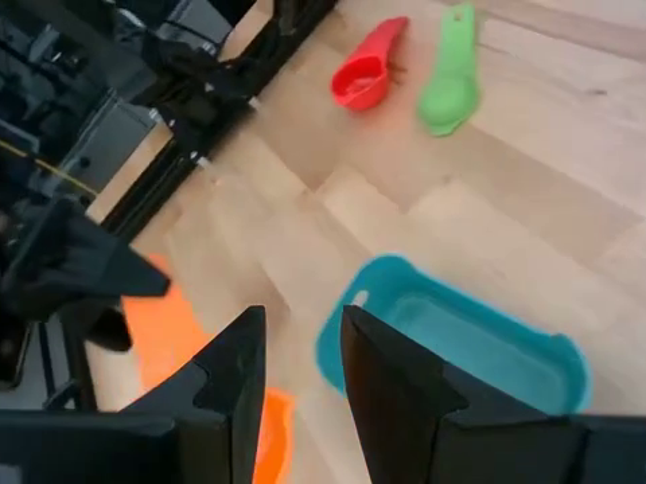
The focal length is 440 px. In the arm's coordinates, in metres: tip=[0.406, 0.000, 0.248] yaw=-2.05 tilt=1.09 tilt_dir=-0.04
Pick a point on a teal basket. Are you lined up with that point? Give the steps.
Teal basket: pixel (530, 362)
Spot straight below the gripper: (529, 448)
Offset right in the image ~ 0.017 m
Offset up in the image ~ 0.049 m
Image right, in the arm's axes = (cos(yaw), sin(yaw)) = (cos(-2.05), sin(-2.05)) = (-0.461, -0.887)
Image up, in the arm's axes = (-sin(yaw), cos(yaw)) = (0.887, -0.461)
Move = offset right * image right + offset up * image up = 0.017 * (-0.461, -0.887) + 0.049 * (0.887, -0.461) = (0.036, -0.038) m
New position = tip + move = (0.406, 0.000) + (0.036, -0.038) = (0.442, -0.038) m
Distance to move = sqrt(0.036**2 + (-0.038)**2) = 0.052 m
Lined up (within 0.02 m)? 0.052 >= 0.02, so no
